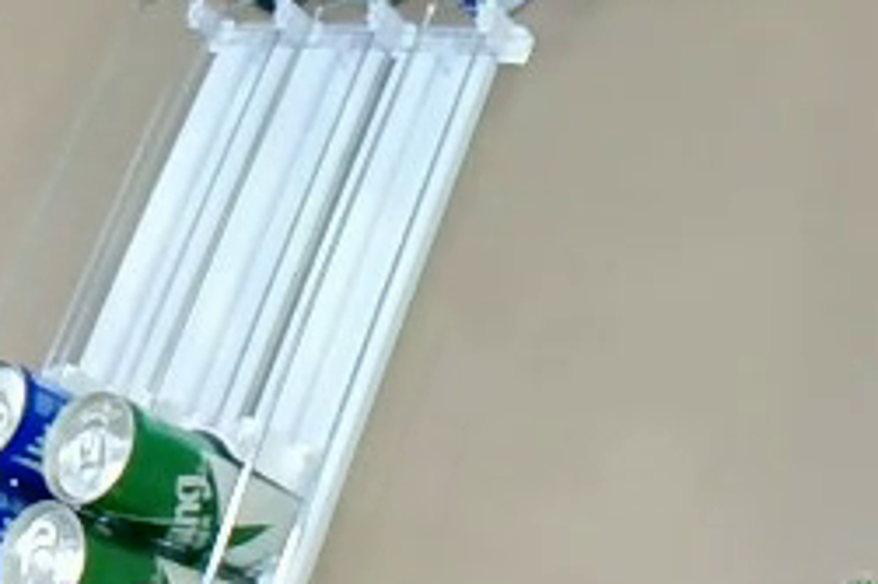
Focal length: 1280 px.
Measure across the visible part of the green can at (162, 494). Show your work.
Real size ≈ 5.2 cm
Endpoints: (141, 535), (195, 433)
Size in the image = sqrt((195 - 141)^2 + (535 - 433)^2) = 115 px
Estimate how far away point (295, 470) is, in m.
0.637
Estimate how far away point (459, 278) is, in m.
0.655
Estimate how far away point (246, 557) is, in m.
0.598
